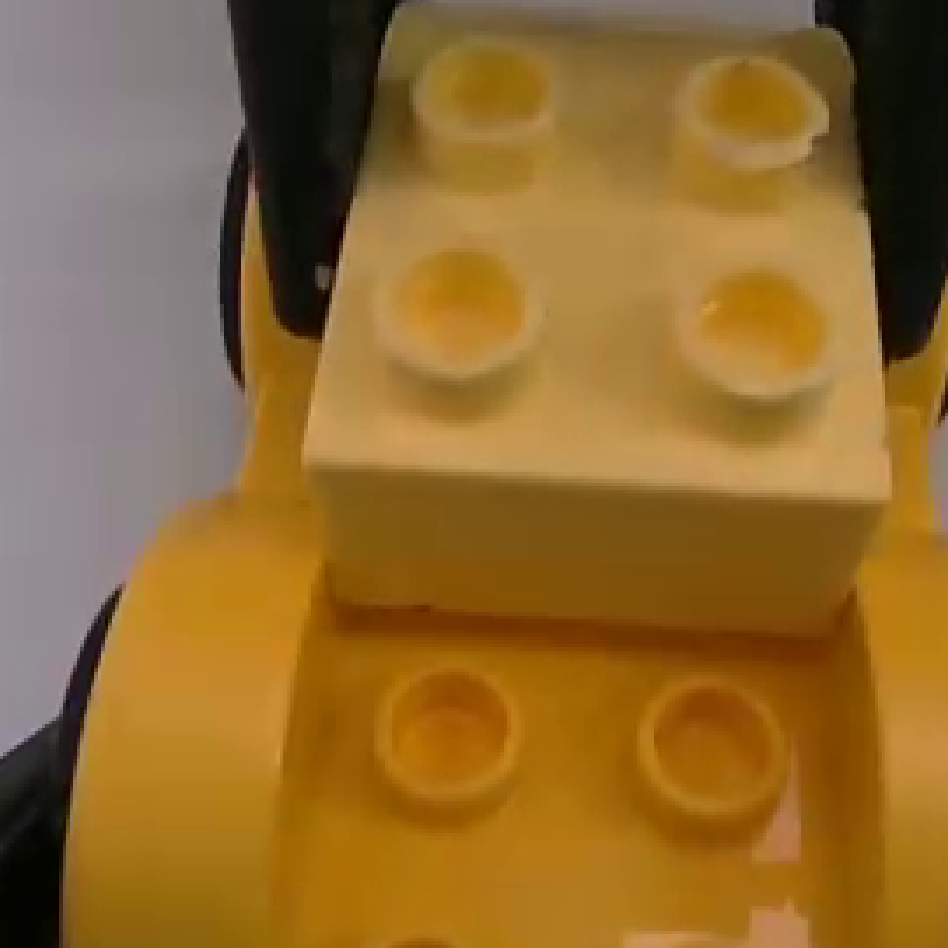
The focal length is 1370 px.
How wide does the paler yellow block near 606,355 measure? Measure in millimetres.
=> roughly 32 mm
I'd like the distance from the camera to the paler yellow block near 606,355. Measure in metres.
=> roughly 0.080 m
